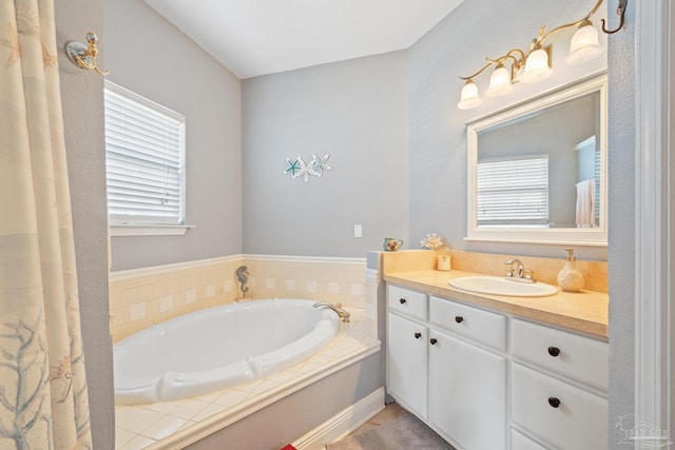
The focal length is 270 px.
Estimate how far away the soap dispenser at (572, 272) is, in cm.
128.9
